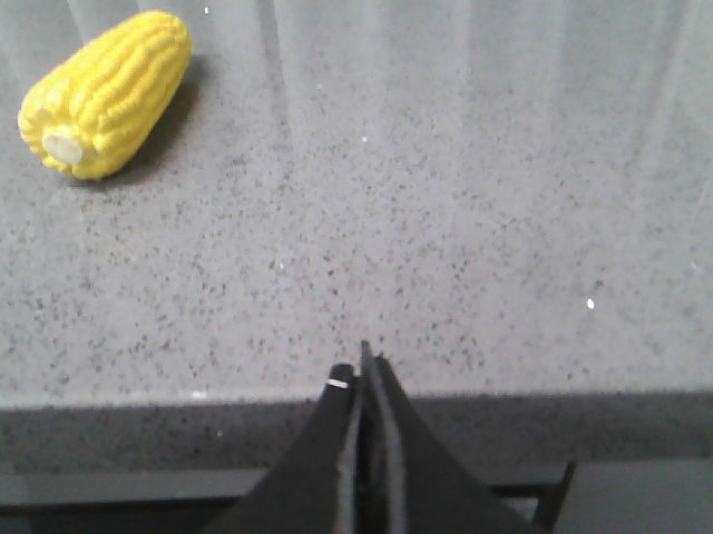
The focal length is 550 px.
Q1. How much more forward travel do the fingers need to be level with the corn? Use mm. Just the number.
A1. 150

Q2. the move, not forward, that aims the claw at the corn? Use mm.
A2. 121 to the left, 42 up

